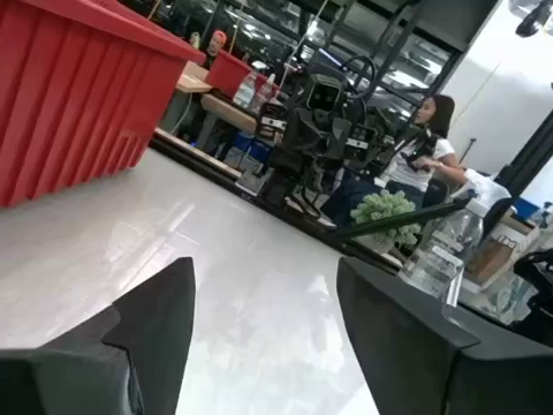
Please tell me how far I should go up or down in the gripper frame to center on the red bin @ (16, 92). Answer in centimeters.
up by 4.4cm
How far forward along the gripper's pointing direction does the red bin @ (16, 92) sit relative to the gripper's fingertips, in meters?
0.182m
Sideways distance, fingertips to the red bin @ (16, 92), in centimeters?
left by 16.5cm
